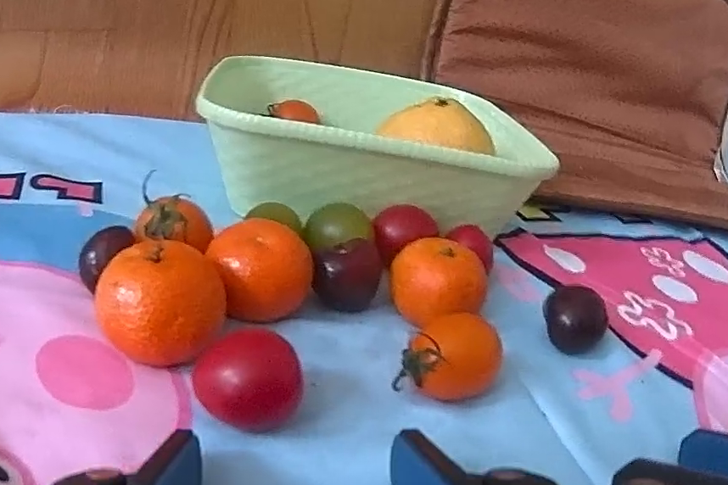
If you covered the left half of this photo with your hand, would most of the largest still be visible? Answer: no
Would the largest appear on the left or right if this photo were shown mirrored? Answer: right
